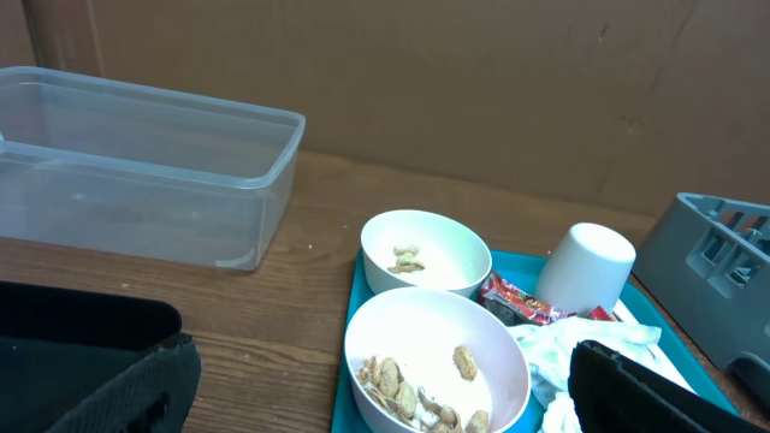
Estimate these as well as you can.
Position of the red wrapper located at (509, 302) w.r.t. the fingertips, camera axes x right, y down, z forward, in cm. [10.9, 4.0, 24.5]
